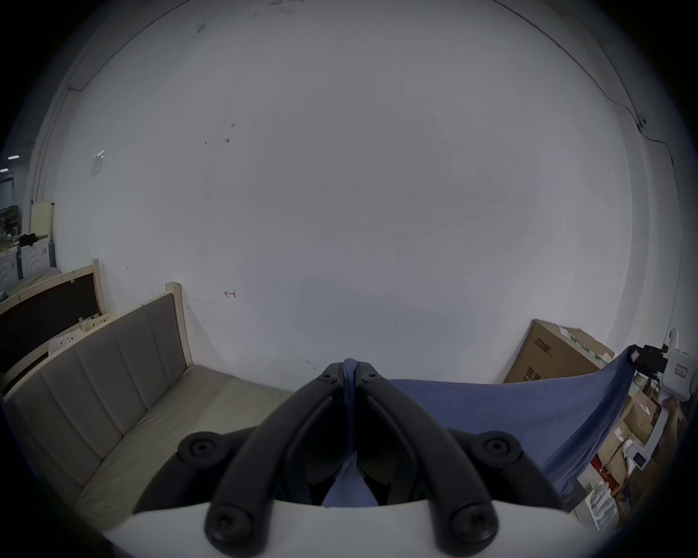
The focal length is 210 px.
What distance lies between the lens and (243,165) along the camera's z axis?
56.0 centimetres

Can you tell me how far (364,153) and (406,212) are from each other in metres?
0.222

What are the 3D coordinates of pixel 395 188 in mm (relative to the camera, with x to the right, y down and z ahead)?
(139, -275, 572)

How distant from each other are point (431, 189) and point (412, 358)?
1.932ft

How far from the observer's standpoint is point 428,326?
681 mm

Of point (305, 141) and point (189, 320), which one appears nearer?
point (305, 141)

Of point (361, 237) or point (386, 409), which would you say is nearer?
point (386, 409)

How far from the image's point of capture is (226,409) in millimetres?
584

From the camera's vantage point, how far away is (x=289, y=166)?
56.3cm

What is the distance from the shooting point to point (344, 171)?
22.19 inches

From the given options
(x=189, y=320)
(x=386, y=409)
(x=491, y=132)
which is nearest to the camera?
(x=386, y=409)

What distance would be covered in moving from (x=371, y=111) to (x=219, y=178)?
0.550 m

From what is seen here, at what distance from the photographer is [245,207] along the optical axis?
23.50 inches

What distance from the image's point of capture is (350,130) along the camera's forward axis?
0.528 m

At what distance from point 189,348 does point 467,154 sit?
4.465ft

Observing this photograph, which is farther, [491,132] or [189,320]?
[189,320]

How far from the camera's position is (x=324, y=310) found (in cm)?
67.6

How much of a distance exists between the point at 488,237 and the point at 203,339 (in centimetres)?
118.5

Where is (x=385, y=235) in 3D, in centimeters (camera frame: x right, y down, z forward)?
(10.9, -13.4, 61.0)

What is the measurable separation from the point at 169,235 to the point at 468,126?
119.2 cm

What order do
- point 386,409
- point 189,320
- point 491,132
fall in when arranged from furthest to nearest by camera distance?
point 189,320 → point 491,132 → point 386,409

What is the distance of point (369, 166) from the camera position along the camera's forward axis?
0.558 metres

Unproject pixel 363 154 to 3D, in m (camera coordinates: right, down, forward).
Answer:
(0.043, -0.377, 0.548)
